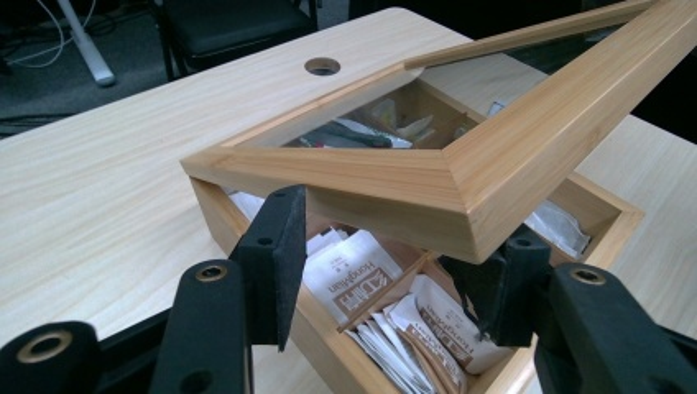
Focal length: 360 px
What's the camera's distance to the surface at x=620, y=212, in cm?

25.0 cm.

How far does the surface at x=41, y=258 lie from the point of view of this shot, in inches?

11.0 in.

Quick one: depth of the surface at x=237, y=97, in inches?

17.0 in.

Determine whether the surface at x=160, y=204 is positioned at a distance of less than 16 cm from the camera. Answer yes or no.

No.

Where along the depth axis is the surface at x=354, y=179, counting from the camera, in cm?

11.0 cm.

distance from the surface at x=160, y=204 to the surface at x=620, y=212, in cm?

36.8 cm.

